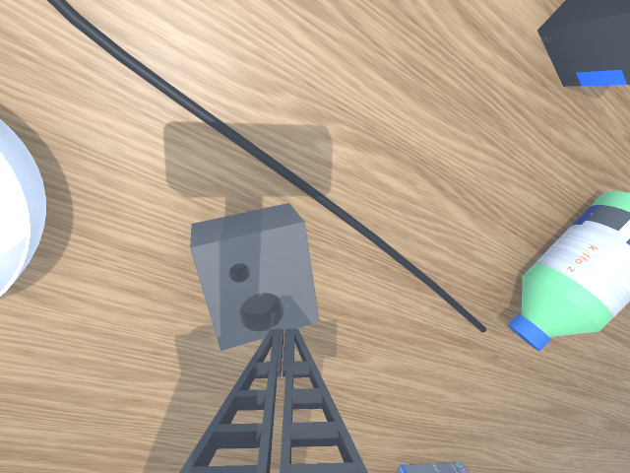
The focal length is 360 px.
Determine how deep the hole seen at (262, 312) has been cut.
Roughly 0.7 inches.

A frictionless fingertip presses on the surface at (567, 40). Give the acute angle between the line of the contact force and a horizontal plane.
Roughly 0 degrees.

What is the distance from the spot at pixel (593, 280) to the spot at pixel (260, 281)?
Roughly 9.8 inches.

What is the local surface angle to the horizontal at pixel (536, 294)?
Roughly 88 degrees.

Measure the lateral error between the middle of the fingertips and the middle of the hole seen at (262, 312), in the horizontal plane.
Roughly 1.0 inches.

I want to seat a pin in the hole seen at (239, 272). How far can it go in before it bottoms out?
Roughly 0.7 inches.

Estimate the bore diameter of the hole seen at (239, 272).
Roughly 0.5 inches.

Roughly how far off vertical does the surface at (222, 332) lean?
Roughly 90 degrees.

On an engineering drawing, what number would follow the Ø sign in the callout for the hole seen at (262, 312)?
Roughly 1.1 inches.

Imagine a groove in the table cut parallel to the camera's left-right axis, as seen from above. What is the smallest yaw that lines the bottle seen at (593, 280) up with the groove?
Roughly 46 degrees.

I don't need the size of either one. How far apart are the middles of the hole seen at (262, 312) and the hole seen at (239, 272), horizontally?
Roughly 1.2 inches.

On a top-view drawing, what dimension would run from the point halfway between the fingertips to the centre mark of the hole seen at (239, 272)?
Roughly 0.6 inches.

